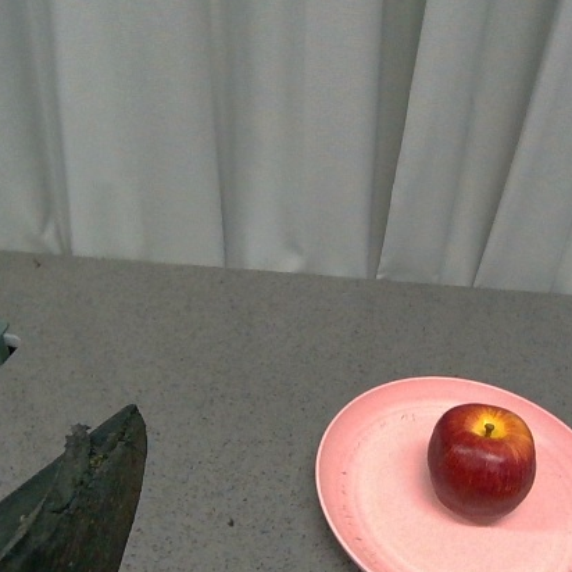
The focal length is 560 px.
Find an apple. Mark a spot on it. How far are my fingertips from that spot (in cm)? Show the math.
Where the fingertips would meet: at (376, 422), depth ≈ 10.2 cm
Apple: at (482, 453), depth ≈ 37.9 cm
Forward = object depth − fingertip depth = 37.9 − 10.2 = 27.7 cm
Right of the fingertips ≈ 10.1 cm
Down from the fingertips ≈ 7.2 cm
Total distance = √(forward² + right² + down²) = √(27.7² + 10.1² + 7.2²) = 30.4 cm
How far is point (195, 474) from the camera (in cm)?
44.7
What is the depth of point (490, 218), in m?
0.69
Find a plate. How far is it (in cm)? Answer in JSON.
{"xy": [532, 569], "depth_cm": 38.3}
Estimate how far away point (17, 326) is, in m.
0.61
